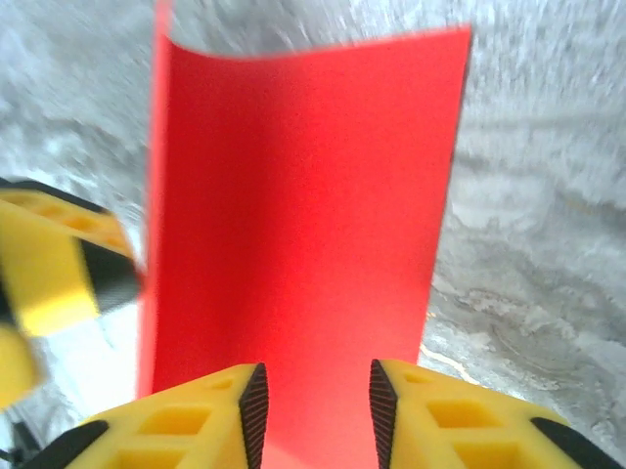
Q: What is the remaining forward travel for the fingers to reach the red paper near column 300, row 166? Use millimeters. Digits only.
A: 68
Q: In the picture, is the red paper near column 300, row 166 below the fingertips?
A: no
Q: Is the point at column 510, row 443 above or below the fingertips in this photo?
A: below
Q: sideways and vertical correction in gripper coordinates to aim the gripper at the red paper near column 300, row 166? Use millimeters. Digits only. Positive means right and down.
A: (-6, -35)
